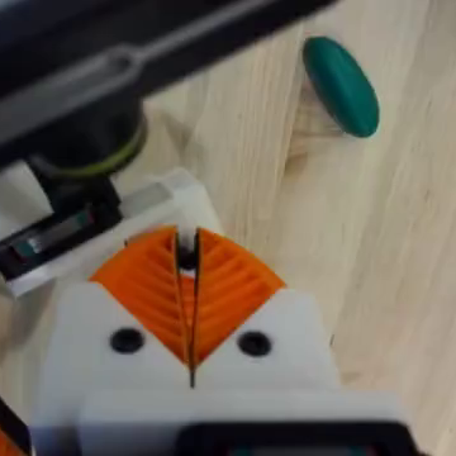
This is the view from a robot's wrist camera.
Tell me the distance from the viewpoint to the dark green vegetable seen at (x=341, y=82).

around 34.7 cm

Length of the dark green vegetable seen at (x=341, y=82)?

around 9.1 cm

